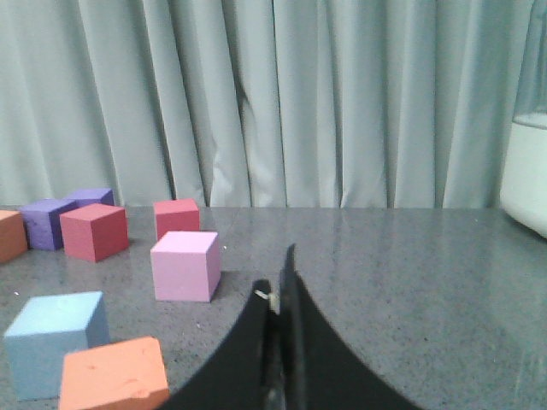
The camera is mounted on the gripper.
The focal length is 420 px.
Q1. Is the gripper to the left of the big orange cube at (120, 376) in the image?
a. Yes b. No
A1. b.

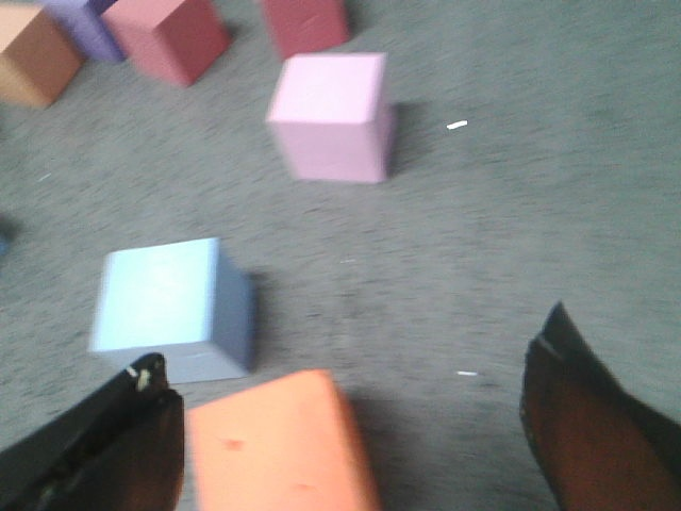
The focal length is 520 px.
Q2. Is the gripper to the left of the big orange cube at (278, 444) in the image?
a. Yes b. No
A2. b.

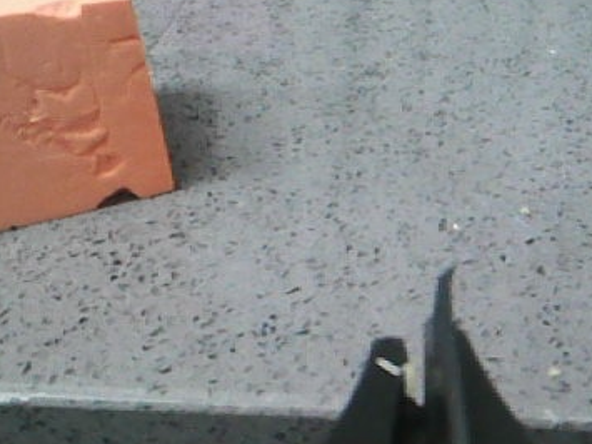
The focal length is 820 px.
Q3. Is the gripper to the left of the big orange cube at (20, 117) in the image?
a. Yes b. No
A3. b.

